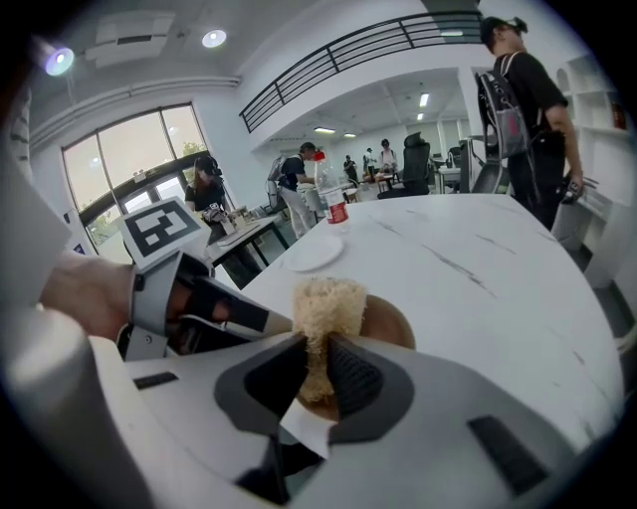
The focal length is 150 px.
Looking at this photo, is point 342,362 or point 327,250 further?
point 327,250

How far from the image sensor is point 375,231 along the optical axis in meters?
0.375

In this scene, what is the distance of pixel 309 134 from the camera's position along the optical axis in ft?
13.181

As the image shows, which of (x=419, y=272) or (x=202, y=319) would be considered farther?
(x=419, y=272)

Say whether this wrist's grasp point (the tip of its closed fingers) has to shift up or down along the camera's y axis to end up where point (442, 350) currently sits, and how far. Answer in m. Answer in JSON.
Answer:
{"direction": "down", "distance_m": 0.046}

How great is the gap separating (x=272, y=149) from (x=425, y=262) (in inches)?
207.99

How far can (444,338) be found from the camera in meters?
0.127

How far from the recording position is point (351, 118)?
3506mm

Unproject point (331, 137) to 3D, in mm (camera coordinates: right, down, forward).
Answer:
(420, -4582, 4838)

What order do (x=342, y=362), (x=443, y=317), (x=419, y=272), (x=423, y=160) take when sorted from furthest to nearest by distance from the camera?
1. (x=423, y=160)
2. (x=419, y=272)
3. (x=443, y=317)
4. (x=342, y=362)

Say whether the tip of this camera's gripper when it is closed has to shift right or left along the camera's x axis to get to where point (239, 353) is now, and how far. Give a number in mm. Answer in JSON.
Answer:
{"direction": "left", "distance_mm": 36}

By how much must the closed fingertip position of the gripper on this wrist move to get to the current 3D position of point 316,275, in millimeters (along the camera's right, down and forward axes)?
(-3, -15, 197)

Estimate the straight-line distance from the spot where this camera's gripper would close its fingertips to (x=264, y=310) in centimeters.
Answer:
4.2

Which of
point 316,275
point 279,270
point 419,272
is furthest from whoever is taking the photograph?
point 279,270

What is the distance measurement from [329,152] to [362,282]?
6417mm

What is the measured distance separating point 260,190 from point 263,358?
4582mm

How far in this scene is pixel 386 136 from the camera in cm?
423.1

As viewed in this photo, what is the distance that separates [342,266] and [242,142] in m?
4.880

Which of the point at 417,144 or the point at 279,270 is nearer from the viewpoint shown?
the point at 279,270

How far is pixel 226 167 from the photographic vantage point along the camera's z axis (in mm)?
3106

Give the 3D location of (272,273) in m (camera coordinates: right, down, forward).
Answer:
(-0.124, 0.042, 0.372)

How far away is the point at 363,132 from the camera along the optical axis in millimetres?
4477

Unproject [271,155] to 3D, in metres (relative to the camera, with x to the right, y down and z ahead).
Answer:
(-1.518, -3.117, 3.952)

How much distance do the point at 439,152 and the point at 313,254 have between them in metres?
6.312

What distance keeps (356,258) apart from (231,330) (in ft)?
0.849

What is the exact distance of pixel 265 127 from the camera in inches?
118.45

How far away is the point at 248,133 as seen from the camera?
3313mm
